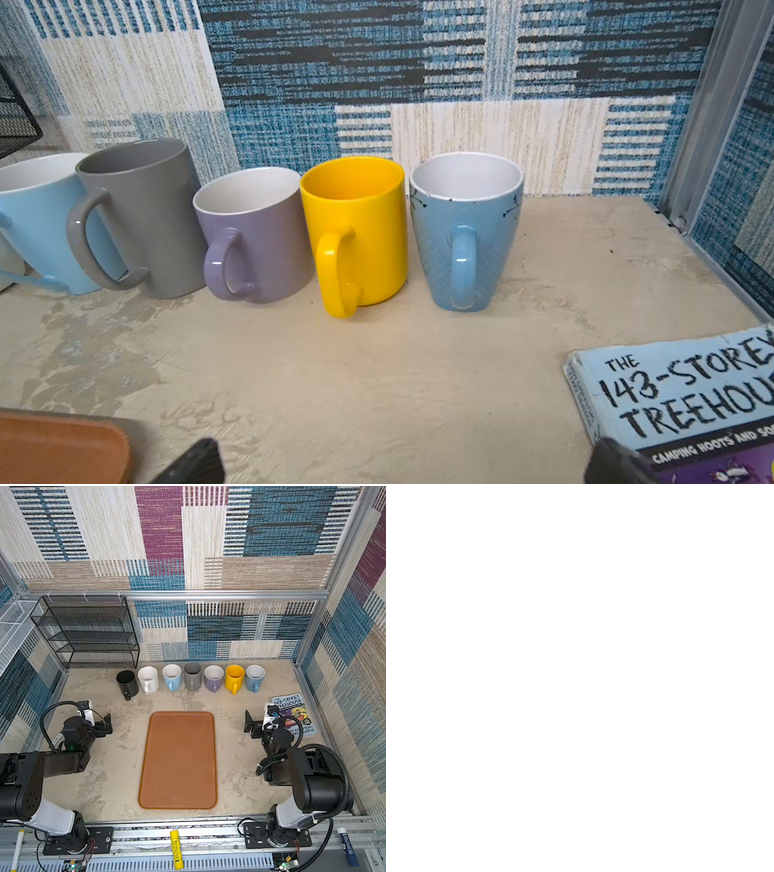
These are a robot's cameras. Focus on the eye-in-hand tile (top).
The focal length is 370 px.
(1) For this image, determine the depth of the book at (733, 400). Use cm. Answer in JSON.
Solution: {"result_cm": 19.4}
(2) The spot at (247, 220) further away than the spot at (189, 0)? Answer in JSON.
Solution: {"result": false}
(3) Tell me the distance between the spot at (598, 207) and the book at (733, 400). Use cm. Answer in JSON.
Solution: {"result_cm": 26.8}
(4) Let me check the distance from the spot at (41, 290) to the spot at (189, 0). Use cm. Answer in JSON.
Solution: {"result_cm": 32.2}
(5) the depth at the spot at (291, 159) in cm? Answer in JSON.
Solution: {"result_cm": 51.1}
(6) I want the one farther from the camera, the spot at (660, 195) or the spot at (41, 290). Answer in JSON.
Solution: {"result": "spot at (660, 195)"}
